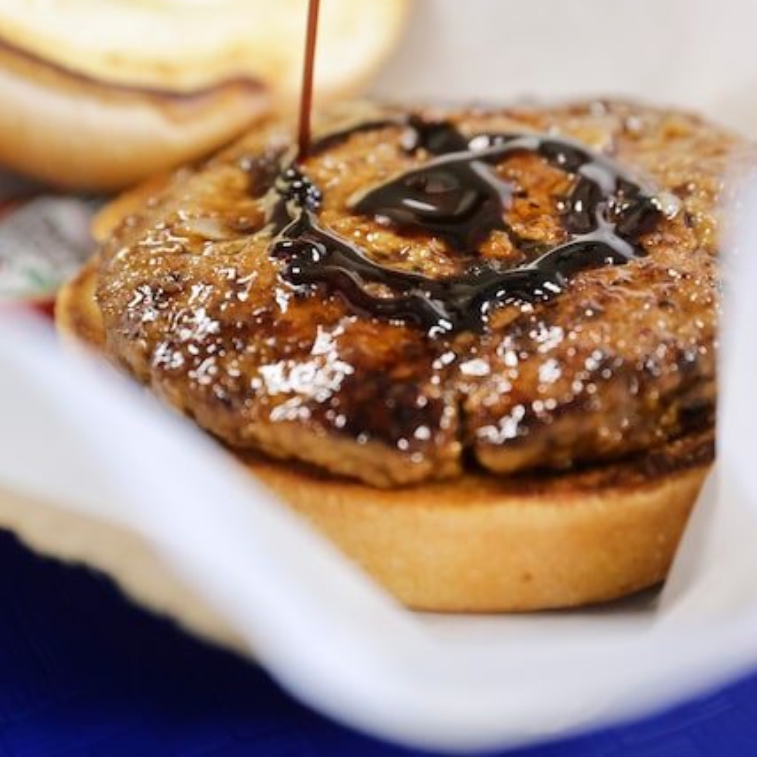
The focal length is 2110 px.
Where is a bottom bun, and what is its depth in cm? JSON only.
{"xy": [483, 516], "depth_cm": 29.4}
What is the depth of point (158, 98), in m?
0.402
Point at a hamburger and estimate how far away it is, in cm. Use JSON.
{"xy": [445, 335], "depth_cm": 30.0}
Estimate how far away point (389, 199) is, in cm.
33.3
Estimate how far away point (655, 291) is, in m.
0.307
